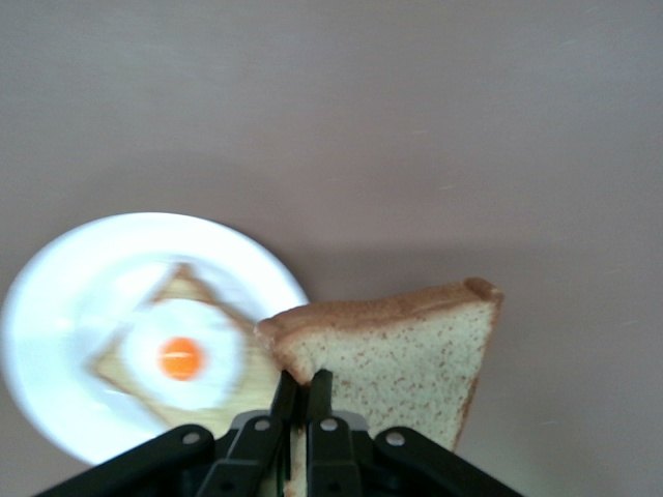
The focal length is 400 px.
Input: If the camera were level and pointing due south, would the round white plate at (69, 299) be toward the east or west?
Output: east
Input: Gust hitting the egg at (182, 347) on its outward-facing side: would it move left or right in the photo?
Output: right
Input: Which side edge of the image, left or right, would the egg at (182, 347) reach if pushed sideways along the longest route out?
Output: right
